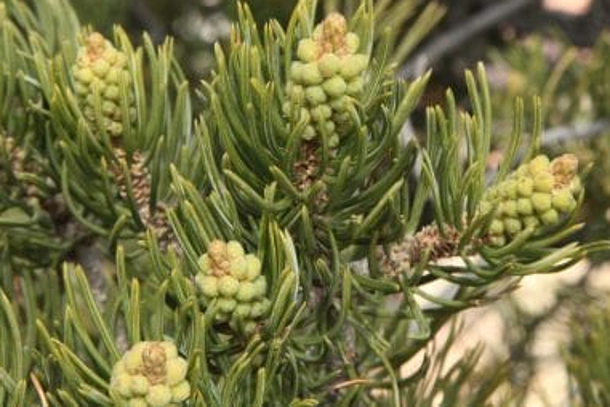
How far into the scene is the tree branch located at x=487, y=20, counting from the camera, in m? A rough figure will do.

0.73 metres

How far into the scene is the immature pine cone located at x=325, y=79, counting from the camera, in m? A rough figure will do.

0.36 metres

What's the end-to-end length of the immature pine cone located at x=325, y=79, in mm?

29 millimetres

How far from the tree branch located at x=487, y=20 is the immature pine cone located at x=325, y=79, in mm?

382 millimetres

